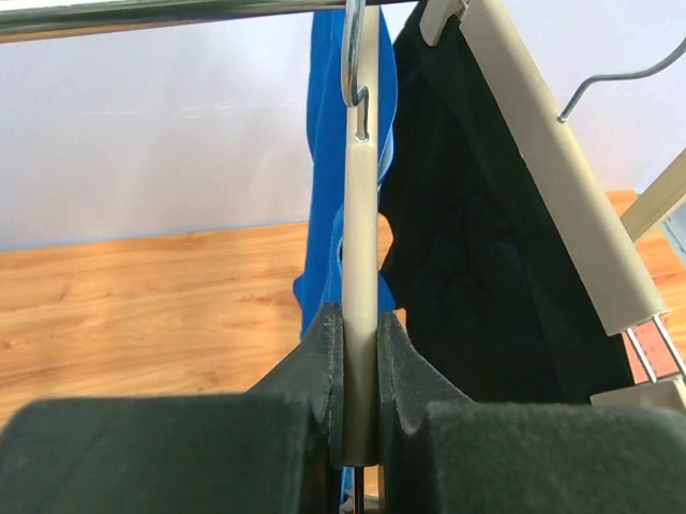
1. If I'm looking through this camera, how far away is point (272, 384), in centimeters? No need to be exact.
Estimated at 9 centimeters.
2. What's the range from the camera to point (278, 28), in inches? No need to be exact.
Depth: 19 inches.
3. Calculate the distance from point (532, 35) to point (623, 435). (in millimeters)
Looks like 628 millimeters.
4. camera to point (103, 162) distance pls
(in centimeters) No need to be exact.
Depth: 59 centimeters.
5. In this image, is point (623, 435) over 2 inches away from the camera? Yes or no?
no
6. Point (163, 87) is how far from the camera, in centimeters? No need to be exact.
Maybe 52 centimeters.
